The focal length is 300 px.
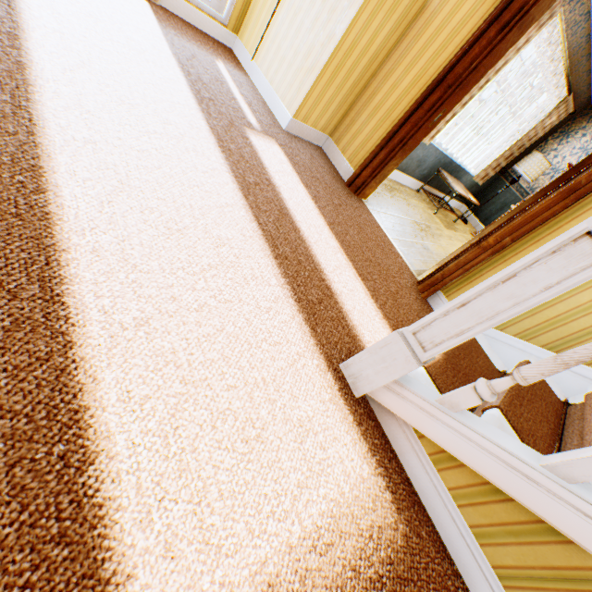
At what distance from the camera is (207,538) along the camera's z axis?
0.91m

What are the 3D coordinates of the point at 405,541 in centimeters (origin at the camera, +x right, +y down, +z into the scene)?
(49, 109, 132)

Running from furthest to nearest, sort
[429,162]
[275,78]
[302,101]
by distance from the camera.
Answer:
[429,162] → [275,78] → [302,101]

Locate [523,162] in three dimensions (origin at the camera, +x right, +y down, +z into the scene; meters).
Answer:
(4.69, -2.76, 6.11)

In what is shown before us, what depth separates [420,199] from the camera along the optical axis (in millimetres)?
5699

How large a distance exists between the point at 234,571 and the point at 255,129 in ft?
10.5

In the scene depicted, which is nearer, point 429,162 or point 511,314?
point 511,314

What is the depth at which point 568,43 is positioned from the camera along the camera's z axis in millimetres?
4242

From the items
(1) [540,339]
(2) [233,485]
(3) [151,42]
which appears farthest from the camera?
(3) [151,42]

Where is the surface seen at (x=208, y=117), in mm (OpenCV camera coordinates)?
(-732, -1491, 2479)

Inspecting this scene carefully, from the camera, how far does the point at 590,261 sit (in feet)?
3.18

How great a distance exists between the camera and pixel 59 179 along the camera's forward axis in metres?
1.32

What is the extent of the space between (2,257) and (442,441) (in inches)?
74.6

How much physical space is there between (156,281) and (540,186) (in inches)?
337

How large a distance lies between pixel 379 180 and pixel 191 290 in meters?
2.87

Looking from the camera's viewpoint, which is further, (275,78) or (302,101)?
(275,78)

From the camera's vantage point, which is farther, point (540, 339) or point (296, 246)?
point (540, 339)

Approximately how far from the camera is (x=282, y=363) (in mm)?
1475

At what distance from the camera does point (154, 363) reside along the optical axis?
3.66 ft

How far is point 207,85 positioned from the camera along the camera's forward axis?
2.84 m

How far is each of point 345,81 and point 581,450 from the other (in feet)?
11.9

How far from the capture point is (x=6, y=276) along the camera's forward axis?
39.1 inches

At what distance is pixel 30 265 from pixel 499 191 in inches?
318
